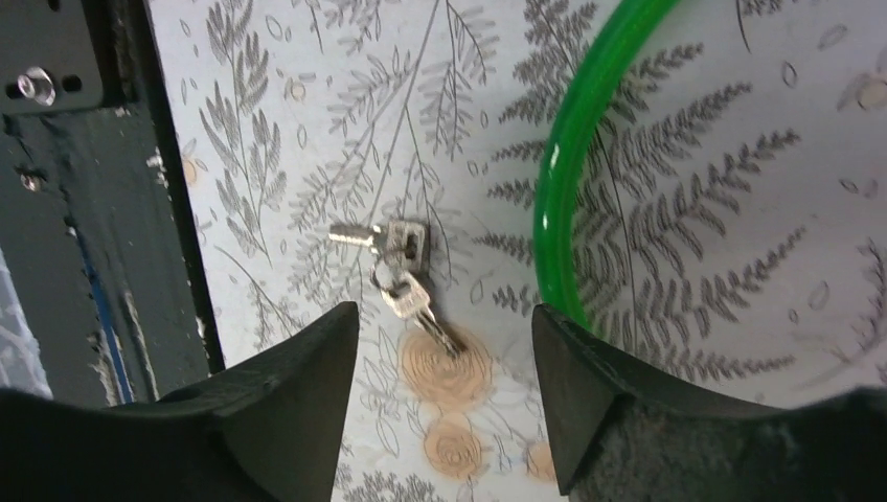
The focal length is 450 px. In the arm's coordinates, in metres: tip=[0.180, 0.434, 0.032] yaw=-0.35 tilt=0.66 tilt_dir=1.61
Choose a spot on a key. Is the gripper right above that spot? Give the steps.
Key: pixel (408, 298)
Spot straight below the gripper: (463, 287)
Offset right in the image ≈ -0.023 m
Offset up in the image ≈ -0.006 m
Image right, in the arm's axes = (cos(yaw), sin(yaw)) = (cos(-0.35), sin(-0.35)) = (0.939, -0.343)
Image up, in the arm's axes = (-sin(yaw), cos(yaw)) = (0.343, 0.939)
Move = offset right × image right + offset up × image up = -0.023 × (0.939, -0.343) + (-0.006) × (0.343, 0.939) = (-0.024, 0.002) m
New position = tip + move = (0.180, 0.434) + (-0.024, 0.002) = (0.156, 0.436) m
Length of the move = √((-0.024)² + 0.002²) = 0.024 m
Lined up (within 0.02 m)? 0.024 ≥ 0.02, so no
